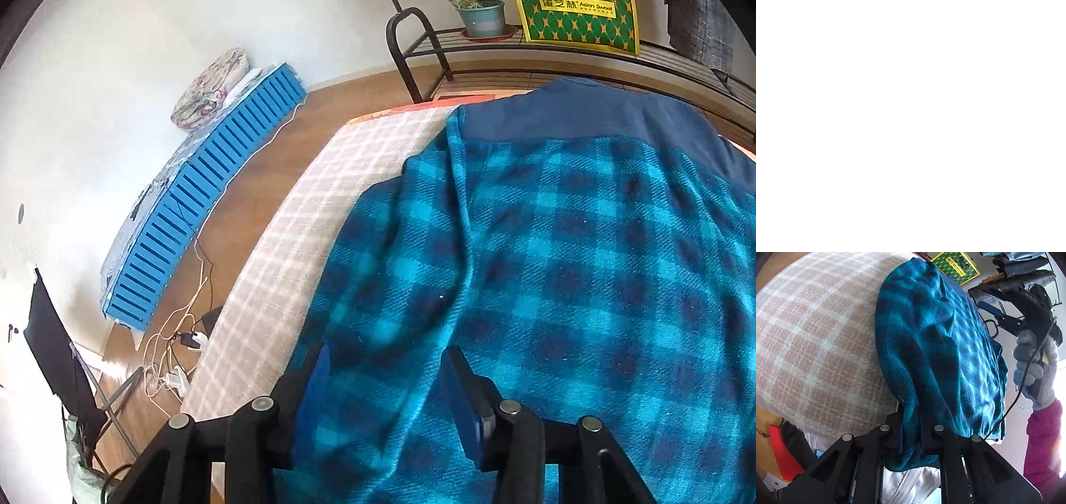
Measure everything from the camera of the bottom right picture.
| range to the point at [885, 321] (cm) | 12.8 |
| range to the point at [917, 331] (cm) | 15.2 |
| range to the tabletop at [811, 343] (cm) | 8.9 |
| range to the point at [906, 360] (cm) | 12.5 |
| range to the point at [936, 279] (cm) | 21.2 |
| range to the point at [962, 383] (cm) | 17.9 |
